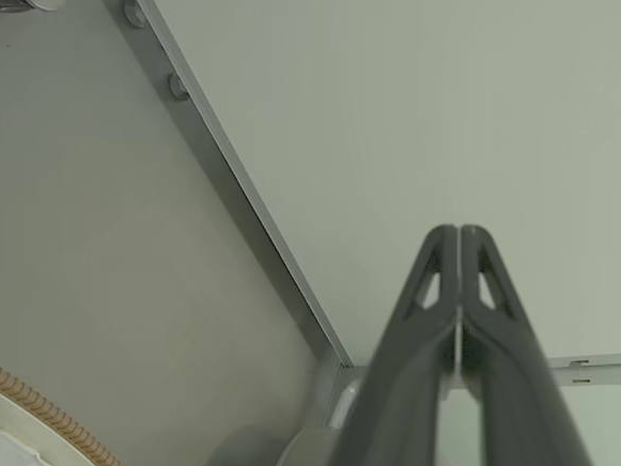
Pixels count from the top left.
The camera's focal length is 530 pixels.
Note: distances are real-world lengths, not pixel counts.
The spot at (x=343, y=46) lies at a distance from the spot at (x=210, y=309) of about 406 mm.
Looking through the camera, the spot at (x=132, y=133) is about 698 mm away.
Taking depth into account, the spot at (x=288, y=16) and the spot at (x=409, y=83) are 154 mm apart.
